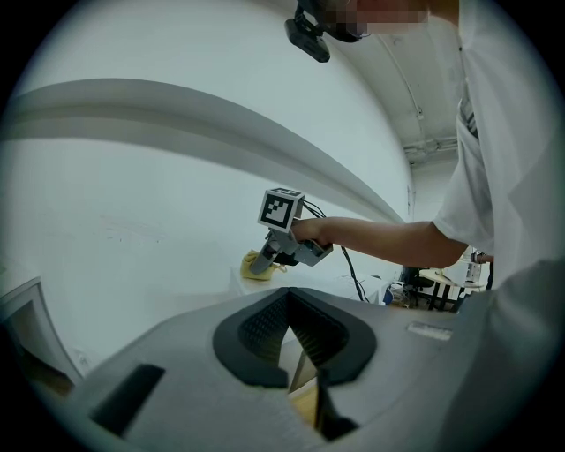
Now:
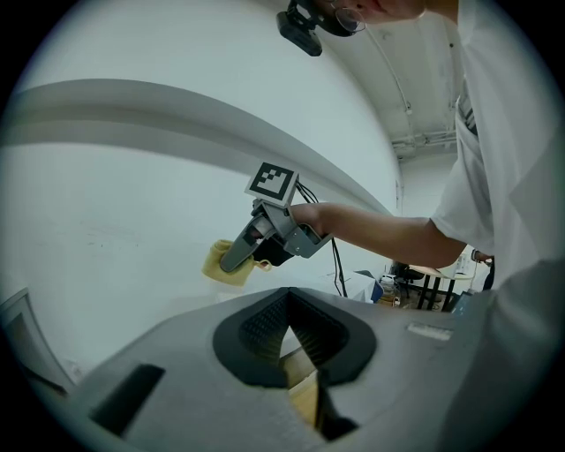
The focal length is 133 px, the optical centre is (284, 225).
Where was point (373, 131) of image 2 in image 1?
[385, 136]
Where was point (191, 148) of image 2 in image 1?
[213, 150]
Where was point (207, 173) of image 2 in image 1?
[228, 174]
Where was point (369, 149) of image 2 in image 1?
[381, 154]
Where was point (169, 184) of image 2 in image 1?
[192, 183]
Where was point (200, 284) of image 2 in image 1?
[217, 281]
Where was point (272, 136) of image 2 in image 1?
[290, 141]
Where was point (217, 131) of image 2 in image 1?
[238, 134]
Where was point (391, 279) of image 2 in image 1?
[401, 286]
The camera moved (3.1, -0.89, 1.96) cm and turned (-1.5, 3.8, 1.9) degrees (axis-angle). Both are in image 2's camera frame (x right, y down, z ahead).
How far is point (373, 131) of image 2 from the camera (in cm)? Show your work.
In image 1: (385, 136)
Lens distortion: too large to triangulate
Depth by eye ~ 131.0 cm
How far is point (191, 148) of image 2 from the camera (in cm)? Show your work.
In image 1: (213, 150)
Lens distortion: too large to triangulate
Depth by eye ~ 39.6 cm
